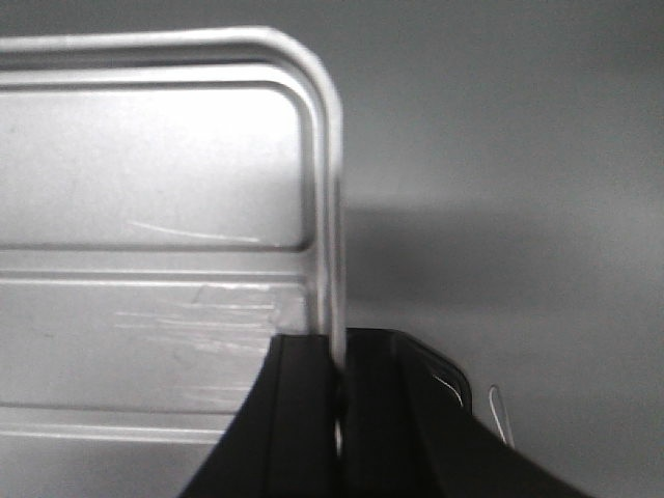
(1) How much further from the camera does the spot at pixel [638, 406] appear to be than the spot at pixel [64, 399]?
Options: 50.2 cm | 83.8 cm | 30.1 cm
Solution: 83.8 cm
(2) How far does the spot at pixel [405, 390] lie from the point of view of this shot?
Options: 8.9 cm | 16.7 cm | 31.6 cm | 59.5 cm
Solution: 8.9 cm
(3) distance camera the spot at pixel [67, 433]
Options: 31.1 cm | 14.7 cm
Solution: 14.7 cm
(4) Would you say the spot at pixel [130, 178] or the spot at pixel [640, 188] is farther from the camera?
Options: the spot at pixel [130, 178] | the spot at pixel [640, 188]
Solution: the spot at pixel [640, 188]
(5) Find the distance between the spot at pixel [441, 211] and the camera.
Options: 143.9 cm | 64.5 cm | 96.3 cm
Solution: 96.3 cm
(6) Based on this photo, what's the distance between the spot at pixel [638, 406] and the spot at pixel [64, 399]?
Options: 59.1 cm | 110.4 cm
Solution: 110.4 cm
